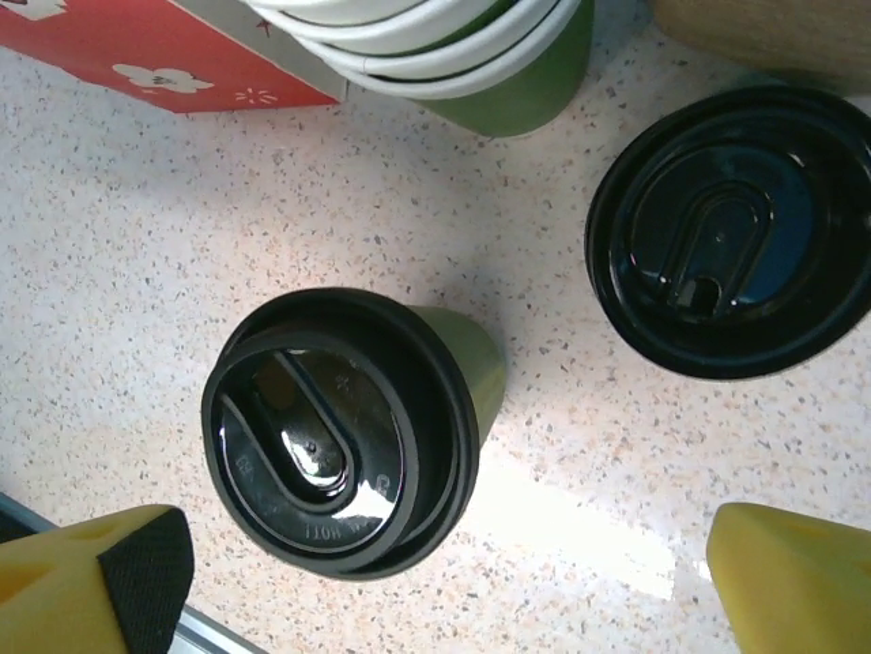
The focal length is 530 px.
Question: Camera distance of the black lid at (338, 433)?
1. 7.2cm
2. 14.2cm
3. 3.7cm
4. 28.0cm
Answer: 2. 14.2cm

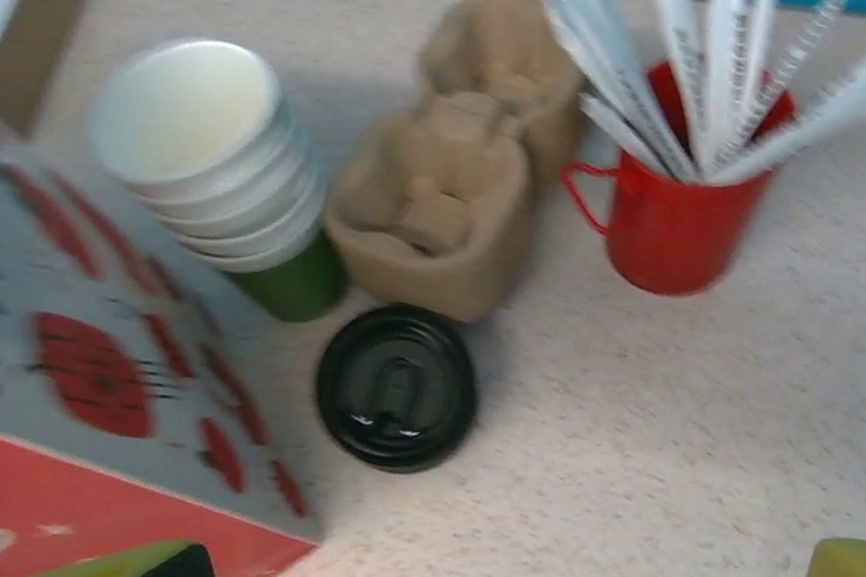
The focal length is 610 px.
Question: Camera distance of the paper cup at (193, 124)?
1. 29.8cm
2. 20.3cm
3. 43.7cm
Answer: 1. 29.8cm

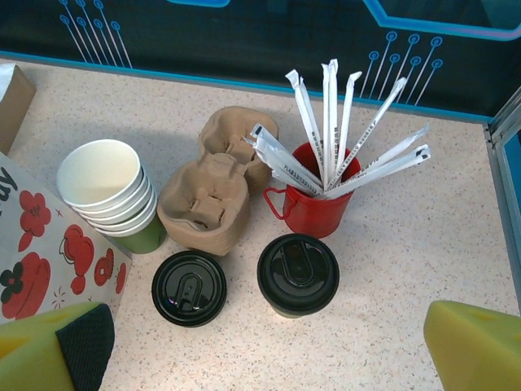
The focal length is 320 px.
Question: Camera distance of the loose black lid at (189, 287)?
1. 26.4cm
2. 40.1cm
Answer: 2. 40.1cm

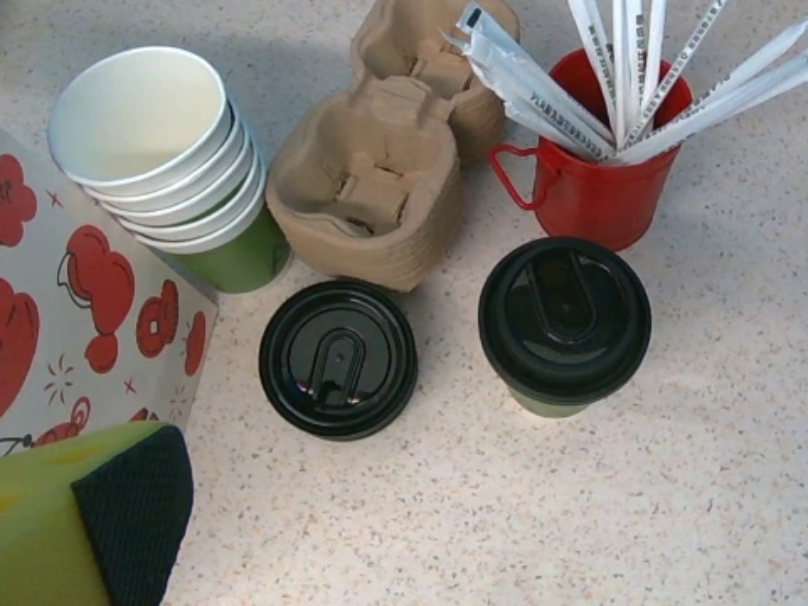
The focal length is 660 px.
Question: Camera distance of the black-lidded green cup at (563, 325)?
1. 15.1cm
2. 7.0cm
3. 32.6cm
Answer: 3. 32.6cm

